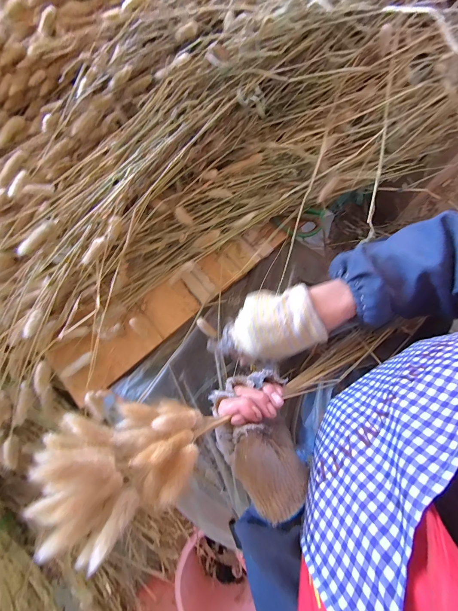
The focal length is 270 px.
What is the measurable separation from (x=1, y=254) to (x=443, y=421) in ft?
1.736

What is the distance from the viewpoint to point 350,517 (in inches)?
7.38

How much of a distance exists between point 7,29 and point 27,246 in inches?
11.46

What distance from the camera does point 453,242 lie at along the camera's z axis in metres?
0.300

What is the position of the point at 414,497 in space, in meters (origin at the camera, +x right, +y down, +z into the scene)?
(0.109, 0.112, 0.158)

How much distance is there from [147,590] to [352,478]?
24.52 inches

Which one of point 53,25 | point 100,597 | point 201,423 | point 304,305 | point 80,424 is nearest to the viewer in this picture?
point 80,424

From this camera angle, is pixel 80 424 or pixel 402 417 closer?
pixel 402 417

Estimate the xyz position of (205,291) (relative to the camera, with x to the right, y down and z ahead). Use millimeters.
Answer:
(-37, -21, 429)

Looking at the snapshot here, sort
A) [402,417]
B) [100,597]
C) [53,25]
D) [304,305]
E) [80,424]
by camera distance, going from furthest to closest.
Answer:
[100,597], [53,25], [304,305], [80,424], [402,417]

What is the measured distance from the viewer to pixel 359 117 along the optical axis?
16.02 inches

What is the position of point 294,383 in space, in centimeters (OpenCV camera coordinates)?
(8.0, 9.5, 33.1)

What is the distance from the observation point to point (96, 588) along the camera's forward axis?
0.495 m

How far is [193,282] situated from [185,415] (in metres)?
0.236

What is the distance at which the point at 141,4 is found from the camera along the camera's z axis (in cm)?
34.9

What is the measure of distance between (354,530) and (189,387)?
0.247m

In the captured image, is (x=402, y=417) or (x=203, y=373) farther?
(x=203, y=373)

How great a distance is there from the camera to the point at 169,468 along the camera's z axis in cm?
23.1

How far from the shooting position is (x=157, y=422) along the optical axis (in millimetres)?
212

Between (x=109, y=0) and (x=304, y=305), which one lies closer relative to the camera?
(x=304, y=305)

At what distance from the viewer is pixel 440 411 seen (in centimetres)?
18.6

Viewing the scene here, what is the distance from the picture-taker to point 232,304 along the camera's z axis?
425 mm

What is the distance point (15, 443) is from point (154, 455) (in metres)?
0.329
